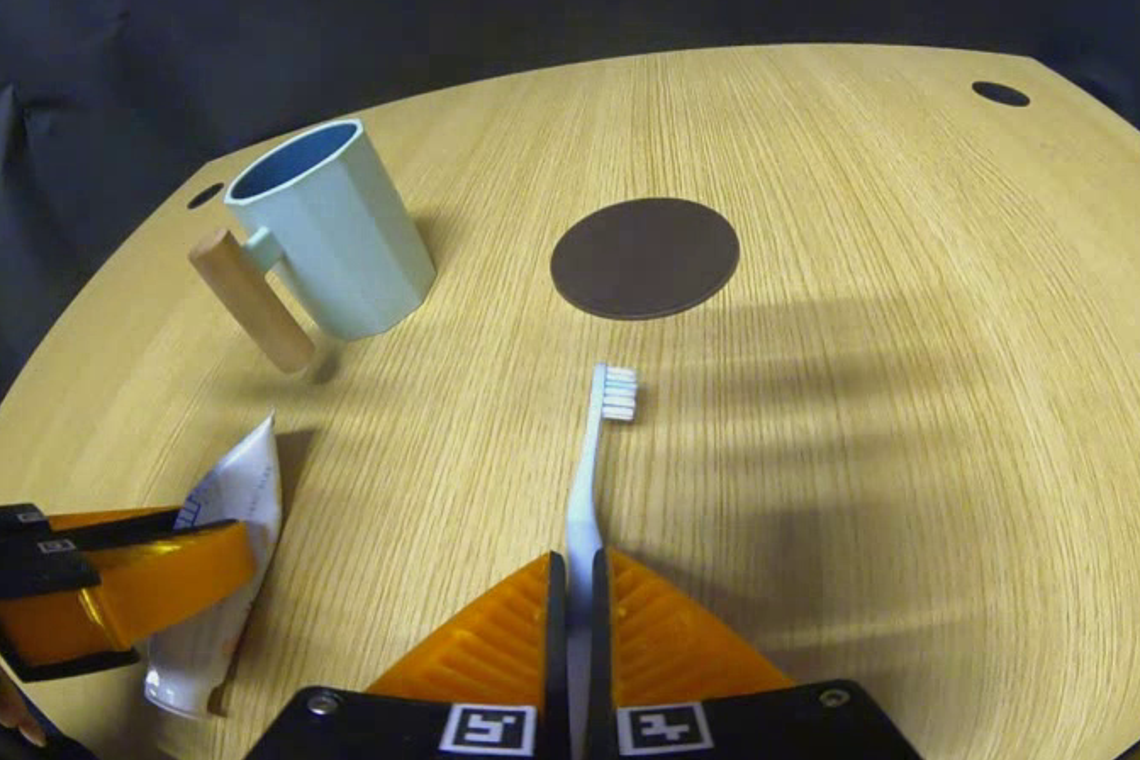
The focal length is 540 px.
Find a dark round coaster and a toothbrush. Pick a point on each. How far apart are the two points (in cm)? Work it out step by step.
Dark round coaster: pixel (643, 258), depth ~ 24.7 cm
Toothbrush: pixel (613, 391), depth ~ 19.0 cm
Difference in the image plane ~ 6.4 cm
Depth difference = 24.7 - 19.0 = 5.7 cm
Distance = sqrt(difference in the image plane**2 + depth difference**2) = sqrt(6.4**2 + 5.7**2) = 8.6 cm
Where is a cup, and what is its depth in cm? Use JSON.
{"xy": [312, 199], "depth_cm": 19.5}
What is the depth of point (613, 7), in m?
0.440
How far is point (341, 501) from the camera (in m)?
0.189
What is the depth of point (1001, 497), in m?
0.129
